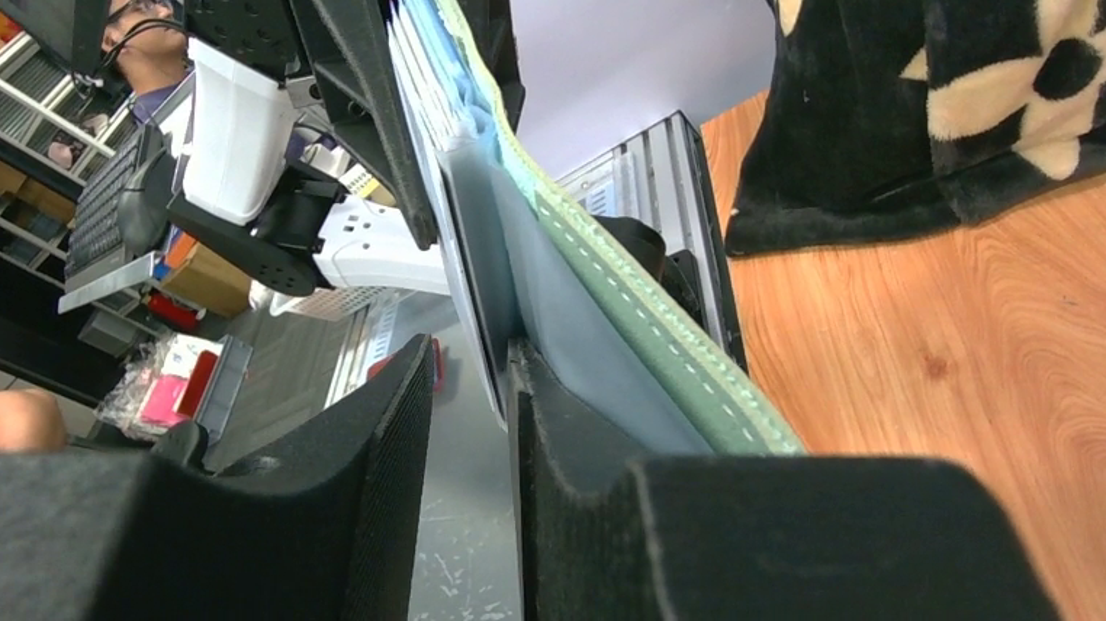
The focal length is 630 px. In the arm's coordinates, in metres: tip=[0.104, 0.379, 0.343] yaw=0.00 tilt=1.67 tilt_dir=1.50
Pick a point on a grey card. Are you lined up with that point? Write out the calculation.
Grey card: pixel (468, 245)
Spot straight below the gripper: below the image
Offset right in the image ≈ 0.026 m
Offset up in the image ≈ -0.009 m, after correcting for the viewing angle (in raw pixels, the point is above the landing spot)
Image right, in the arm's axes = (cos(yaw), sin(yaw)) = (cos(0.00), sin(0.00)) = (1.000, 0.000)
Image up, in the arm's axes = (-sin(yaw), cos(yaw)) = (0.000, 1.000)
Move = offset right × image right + offset up × image up = 0.026 × (1.000, 0.000) + (-0.009) × (0.000, 1.000) = (0.026, -0.009) m
Goal = tip + move = (0.104, 0.379) + (0.026, -0.009) = (0.130, 0.370) m
Length of the move = √(0.026² + (-0.009)²) = 0.028 m
Lined up (within 0.02 m)? 0.028 ≥ 0.02, so no
